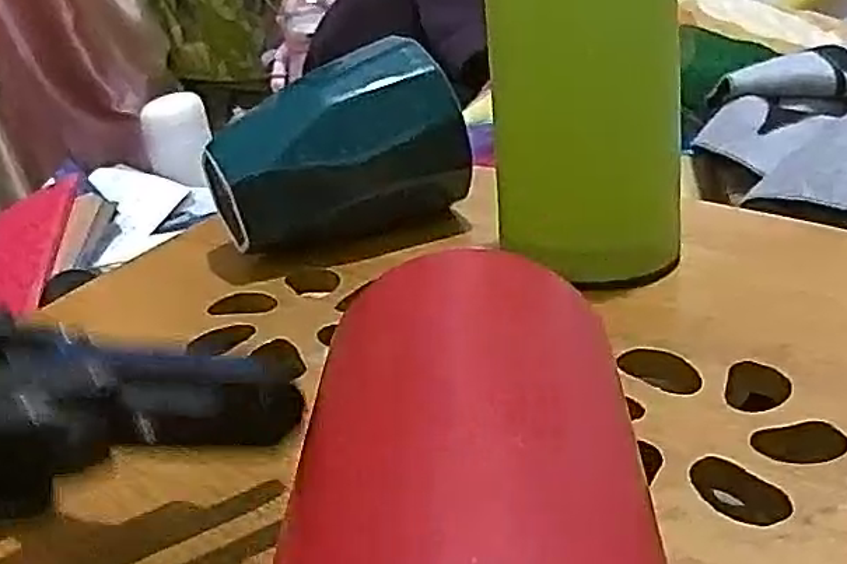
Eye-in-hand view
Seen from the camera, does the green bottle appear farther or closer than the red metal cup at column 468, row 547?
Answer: Farther.
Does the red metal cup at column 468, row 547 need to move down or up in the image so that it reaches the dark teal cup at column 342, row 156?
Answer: Up.
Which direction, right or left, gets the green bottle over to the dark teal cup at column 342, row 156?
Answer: Left.
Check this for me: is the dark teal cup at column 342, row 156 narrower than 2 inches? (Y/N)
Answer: N.
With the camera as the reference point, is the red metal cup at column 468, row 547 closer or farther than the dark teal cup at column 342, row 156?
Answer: Closer.
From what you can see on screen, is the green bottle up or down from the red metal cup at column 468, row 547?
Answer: Up.
